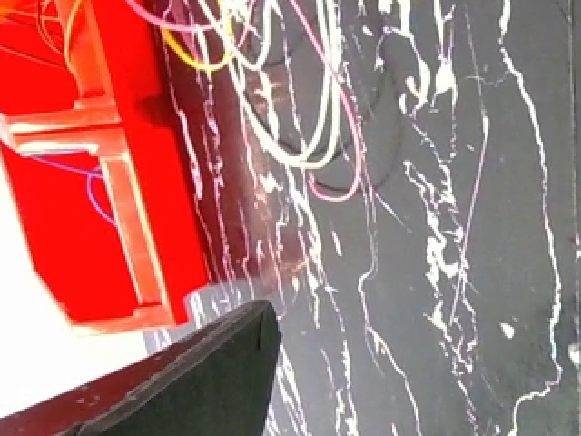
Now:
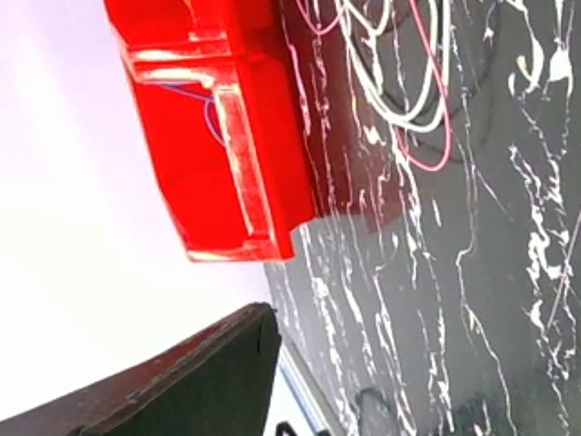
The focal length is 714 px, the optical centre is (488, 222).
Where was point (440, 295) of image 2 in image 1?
[343, 326]
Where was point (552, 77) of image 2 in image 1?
[438, 90]
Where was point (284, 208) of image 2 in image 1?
[176, 272]
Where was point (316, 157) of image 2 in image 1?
[209, 219]
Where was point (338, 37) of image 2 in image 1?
[231, 92]
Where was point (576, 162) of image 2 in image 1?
[464, 162]
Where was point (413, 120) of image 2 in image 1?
[309, 158]
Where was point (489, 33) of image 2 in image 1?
[379, 63]
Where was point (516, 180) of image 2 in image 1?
[412, 192]
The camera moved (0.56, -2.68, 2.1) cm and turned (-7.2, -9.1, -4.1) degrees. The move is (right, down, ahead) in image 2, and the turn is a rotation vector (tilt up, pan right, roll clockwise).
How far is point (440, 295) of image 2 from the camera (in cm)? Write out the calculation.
Match in image 1: (343, 326)
Lens distortion: small
Corrected for the turn = (343, 326) rotated by (7.2, 9.1, 4.1) degrees = (456, 228)
Parallax in y = 228 - 295 = -67 px
Pixels from centre = 228 - 222 = 6 px
Depth = (focal length * move down - pixels from centre * move ahead) / parallax = (714 * (-2.68) - 6 * 2.1) / (-67) = (-1913.52 - 12.6) / (-67) = -1926.12 / (-67) = 28.7 cm
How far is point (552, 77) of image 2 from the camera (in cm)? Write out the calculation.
Match in image 1: (438, 90)
Lens distortion: small
Corrected for the turn = (438, 90) rotated by (7.2, 9.1, 4.1) degrees = (565, -5)
Parallax in y = -5 - 77 = -82 px
Pixels from centre = -5 - 222 = -227 px
Depth = (focal length * move down - pixels from centre * move ahead) / parallax = (714 * (-2.68) - (-227) * 2.1) / (-82) = (-1913.52 - (-476.7)) / (-82) = -1436.82 / (-82) = 17.5 cm
